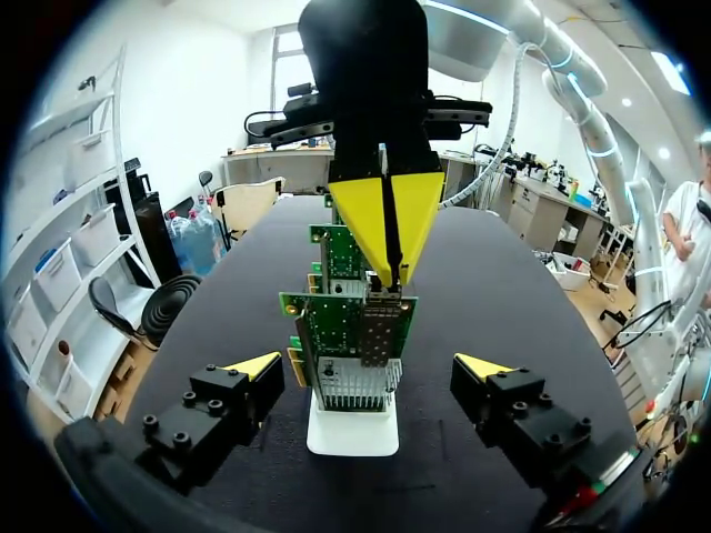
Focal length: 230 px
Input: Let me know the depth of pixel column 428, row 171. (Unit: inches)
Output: around 3.9 in
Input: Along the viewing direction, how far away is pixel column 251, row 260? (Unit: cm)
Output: around 38.4 cm
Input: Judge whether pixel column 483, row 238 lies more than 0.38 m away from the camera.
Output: yes
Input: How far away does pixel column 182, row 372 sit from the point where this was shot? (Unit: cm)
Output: around 18.9 cm
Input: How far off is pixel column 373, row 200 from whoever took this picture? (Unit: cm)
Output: around 9.7 cm
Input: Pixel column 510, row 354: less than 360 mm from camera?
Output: yes
